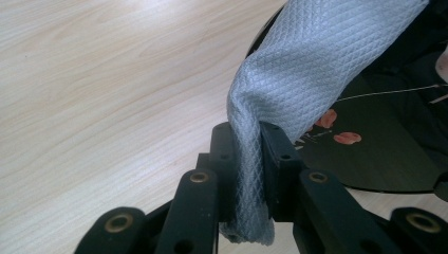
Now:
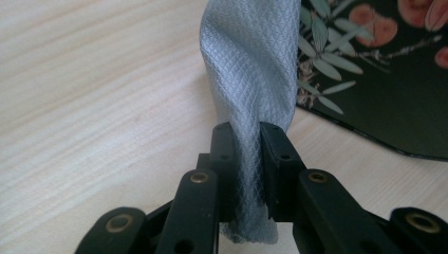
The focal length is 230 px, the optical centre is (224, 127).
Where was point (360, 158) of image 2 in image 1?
hidden
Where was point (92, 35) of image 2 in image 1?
[149, 112]
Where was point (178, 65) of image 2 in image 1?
[199, 129]
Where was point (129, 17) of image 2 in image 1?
[170, 101]
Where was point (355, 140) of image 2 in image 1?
hidden
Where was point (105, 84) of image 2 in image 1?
[156, 142]
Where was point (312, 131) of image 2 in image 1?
hidden
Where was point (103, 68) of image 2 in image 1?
[155, 132]
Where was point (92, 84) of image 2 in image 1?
[149, 142]
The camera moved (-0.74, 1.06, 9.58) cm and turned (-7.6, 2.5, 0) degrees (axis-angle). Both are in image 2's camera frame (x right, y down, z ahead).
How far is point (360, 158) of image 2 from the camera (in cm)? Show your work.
Same point in image 1: hidden, so can't triangulate
Depth by eye ~ 16.1 cm
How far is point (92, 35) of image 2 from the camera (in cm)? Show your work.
Same point in image 1: (149, 112)
Lens distortion: small
With the camera's turn undone = (149, 112) rotated by (7.6, -2.5, 0) degrees = (136, 80)
Parallax in y = 80 - 35 = 45 px
Pixels from centre = 80 - 127 = -47 px
Depth = (focal length * move down - pixels from centre * move ahead) / parallax = (230 * 1.06 - (-47) * 9.58) / 45 = (243.8 - (-450.26)) / 45 = 694.06 / 45 = 15.4 cm
